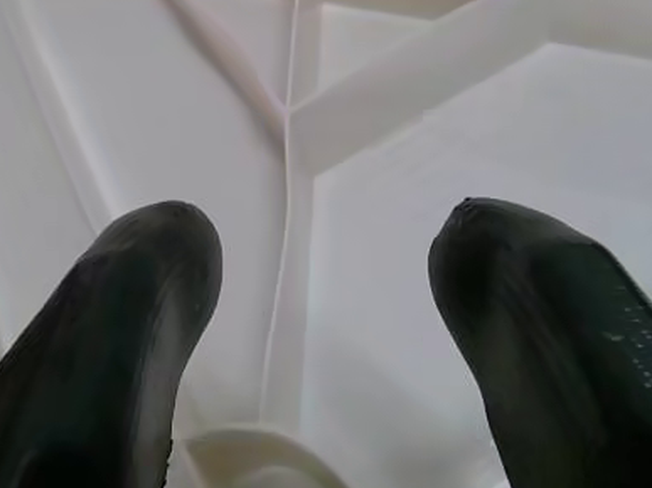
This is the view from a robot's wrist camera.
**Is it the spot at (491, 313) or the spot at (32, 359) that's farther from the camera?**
It would be the spot at (491, 313).

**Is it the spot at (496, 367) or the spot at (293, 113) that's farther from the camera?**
It would be the spot at (293, 113).

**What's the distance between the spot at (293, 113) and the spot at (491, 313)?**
Somewhere around 0.111 metres.

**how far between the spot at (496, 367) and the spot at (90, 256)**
About 0.049 metres apart.

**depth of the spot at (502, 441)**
The depth is 0.083 metres.

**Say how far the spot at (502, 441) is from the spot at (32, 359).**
Roughly 0.053 metres in a straight line.

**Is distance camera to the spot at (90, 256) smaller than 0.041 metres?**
nope

